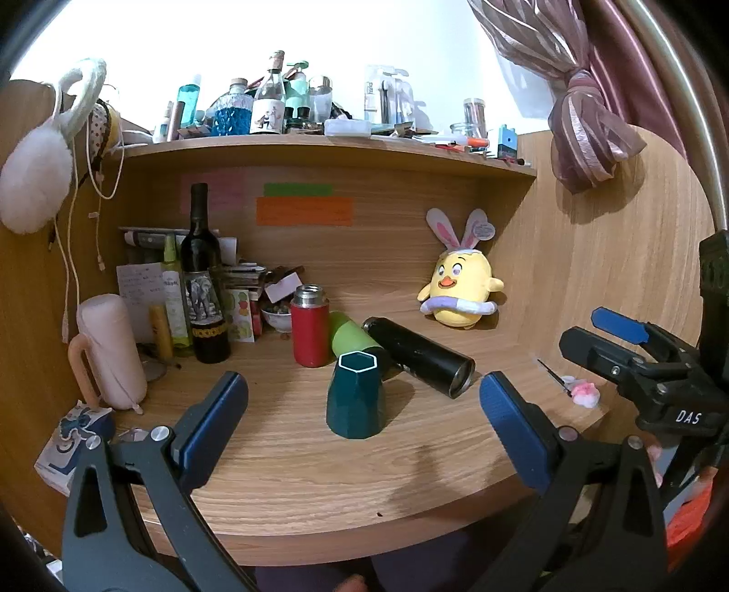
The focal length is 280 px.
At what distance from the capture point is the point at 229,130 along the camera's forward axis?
1.072 feet

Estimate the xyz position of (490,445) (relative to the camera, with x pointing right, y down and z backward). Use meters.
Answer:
(0.153, 0.182, -0.279)

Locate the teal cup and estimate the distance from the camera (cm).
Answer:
(355, 397), 28.6 cm

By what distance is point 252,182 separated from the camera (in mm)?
523

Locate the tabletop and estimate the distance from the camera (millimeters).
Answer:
(319, 478), 237 millimeters

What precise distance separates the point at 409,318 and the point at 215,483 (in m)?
0.541

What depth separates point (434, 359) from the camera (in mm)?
383

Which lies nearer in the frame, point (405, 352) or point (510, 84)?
point (405, 352)

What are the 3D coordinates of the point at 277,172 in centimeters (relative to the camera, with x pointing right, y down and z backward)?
(-18.3, -25.8, -53.0)

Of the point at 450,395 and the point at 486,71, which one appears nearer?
the point at 450,395

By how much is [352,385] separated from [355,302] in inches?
15.42

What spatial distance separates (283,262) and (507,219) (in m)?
0.508

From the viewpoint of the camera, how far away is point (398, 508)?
0.204m

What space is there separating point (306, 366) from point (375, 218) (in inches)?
14.22

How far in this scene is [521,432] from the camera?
73mm

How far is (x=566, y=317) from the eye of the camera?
409mm

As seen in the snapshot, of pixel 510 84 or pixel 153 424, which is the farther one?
pixel 510 84

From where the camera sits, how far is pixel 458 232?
680mm

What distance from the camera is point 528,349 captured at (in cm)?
50.4
